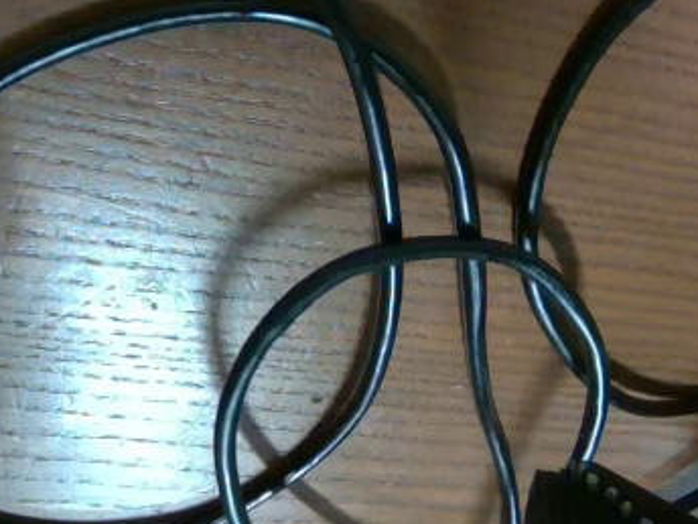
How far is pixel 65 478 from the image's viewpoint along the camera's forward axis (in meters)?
0.148

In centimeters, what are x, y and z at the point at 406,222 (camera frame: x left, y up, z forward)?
(-1.2, 0.8, 14.3)

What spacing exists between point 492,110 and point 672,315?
0.269 feet

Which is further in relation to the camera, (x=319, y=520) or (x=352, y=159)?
(x=319, y=520)

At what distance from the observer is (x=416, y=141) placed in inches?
5.31

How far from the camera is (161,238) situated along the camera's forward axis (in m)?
0.127

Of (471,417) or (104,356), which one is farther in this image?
(471,417)

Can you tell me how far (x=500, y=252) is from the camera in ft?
0.471

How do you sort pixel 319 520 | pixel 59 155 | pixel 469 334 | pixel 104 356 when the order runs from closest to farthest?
pixel 59 155
pixel 104 356
pixel 469 334
pixel 319 520

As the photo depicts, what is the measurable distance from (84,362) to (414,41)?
0.305 ft

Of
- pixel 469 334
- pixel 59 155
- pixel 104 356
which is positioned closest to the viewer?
pixel 59 155

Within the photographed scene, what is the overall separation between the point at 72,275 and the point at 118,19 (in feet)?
0.165

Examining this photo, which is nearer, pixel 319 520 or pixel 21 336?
pixel 21 336

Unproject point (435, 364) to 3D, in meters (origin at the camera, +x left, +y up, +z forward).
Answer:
(-0.020, -0.025, 0.165)

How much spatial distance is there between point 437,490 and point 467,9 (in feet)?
0.415

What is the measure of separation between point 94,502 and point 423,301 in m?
0.093

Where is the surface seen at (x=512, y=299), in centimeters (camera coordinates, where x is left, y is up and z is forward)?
(-3.7, -0.9, 16.2)

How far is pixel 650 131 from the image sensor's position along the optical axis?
0.151 meters

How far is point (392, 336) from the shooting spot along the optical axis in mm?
152

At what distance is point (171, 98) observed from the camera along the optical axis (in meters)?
0.115

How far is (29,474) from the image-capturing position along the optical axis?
0.473 ft

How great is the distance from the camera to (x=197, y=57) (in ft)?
0.372

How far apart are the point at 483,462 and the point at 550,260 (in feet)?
0.205
